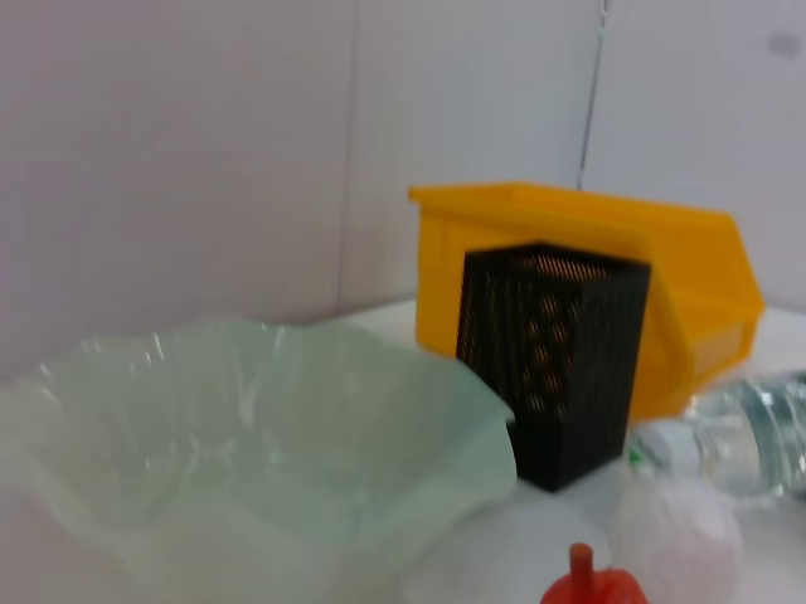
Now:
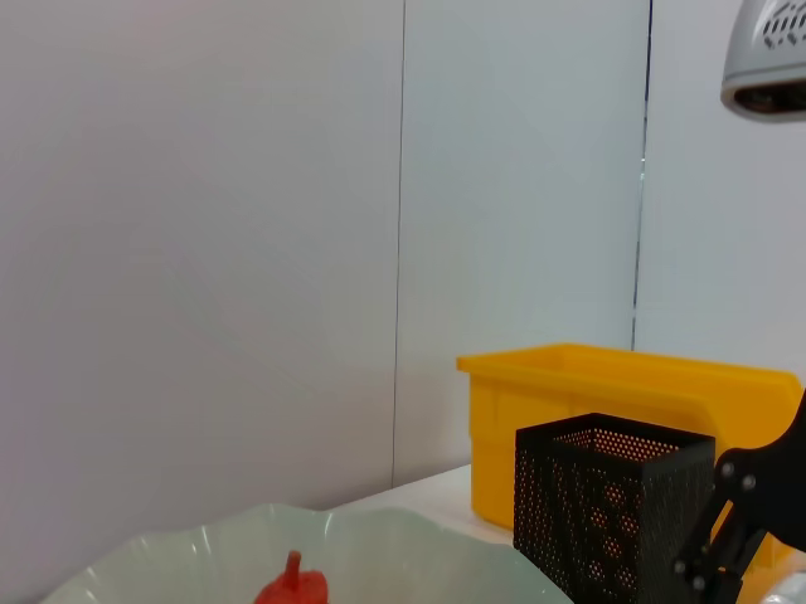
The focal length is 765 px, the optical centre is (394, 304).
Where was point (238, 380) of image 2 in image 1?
[185, 202]
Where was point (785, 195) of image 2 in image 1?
[742, 41]
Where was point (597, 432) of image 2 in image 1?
[540, 257]
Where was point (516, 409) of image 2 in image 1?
[464, 238]
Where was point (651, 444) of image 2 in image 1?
[591, 269]
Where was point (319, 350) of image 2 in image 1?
[268, 176]
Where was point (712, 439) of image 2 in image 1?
[649, 266]
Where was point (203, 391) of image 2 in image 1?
[149, 211]
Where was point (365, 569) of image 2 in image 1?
[314, 378]
